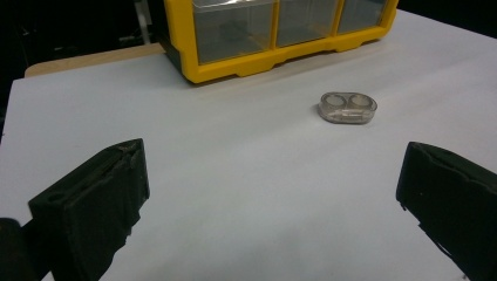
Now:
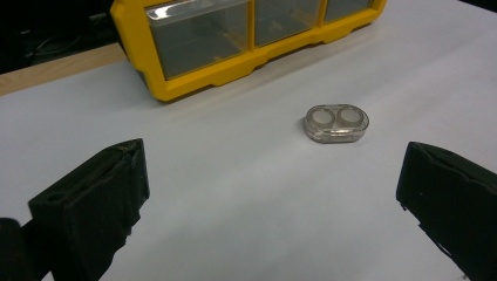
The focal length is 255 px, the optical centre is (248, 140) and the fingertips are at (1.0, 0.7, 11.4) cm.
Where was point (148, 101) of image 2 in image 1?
[179, 84]
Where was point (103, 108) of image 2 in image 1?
[139, 86]
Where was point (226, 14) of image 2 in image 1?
[252, 22]
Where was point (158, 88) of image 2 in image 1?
[192, 69]
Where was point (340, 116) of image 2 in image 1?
[351, 101]
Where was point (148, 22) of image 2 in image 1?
[192, 9]
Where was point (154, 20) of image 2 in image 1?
[197, 8]
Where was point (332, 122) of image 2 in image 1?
[344, 105]
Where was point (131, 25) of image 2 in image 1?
[179, 7]
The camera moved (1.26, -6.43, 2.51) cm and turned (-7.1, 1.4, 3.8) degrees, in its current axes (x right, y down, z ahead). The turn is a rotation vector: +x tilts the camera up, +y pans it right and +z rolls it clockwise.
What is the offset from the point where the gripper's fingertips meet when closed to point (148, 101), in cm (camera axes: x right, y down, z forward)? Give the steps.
Match in image 1: (179, 84)
Lens distortion: small
Without the rotation = (179, 84) rotated by (7.1, -1.4, -3.8) degrees = (165, 54)
Parallax in y = 54 - 101 = -47 px
Pixels from centre = 54 - 140 = -86 px
Depth = (focal length * move down - pixels from centre * move ahead) / parallax = (255 * (-6.43) - (-86) * 2.51) / (-47) = (-1639.65 - (-215.86)) / (-47) = -1423.79 / (-47) = 30.3 cm
Right of the camera = (x - centre x) * depth / focal length = (148 - 248) * 30.3 / 255 = -11.9 cm
Down from the camera = (y - centre y) * depth / focal length = (101 - 140) * 30.3 / 255 = -4.6 cm
From the fingertips = (right, down, depth) - fingertips = (-11.9, -4.6, 30.3) - (1.0, 0.7, 11.4) = (-12.9, -5.3, 18.9) cm
Between the fingers? no
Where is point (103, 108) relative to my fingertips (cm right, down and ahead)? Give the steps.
Match in image 1: (139, 86)
Lens distortion: small
Without the rotation = (139, 86) rotated by (7.1, -1.4, -3.8) degrees = (123, 59)
Parallax in y = 59 - 108 = -49 px
Pixels from centre = 59 - 140 = -81 px
Depth = (focal length * move down - pixels from centre * move ahead) / parallax = (255 * (-6.43) - (-81) * 2.51) / (-49) = (-1639.65 - (-203.31)) / (-49) = -1436.34 / (-49) = 29.3 cm
Right of the camera = (x - centre x) * depth / focal length = (103 - 248) * 29.3 / 255 = -16.7 cm
Down from the camera = (y - centre y) * depth / focal length = (108 - 140) * 29.3 / 255 = -3.7 cm
From the fingertips = (right, down, depth) - fingertips = (-16.7, -3.7, 29.3) - (1.0, 0.7, 11.4) = (-17.7, -4.4, 17.9) cm
Between the fingers? no
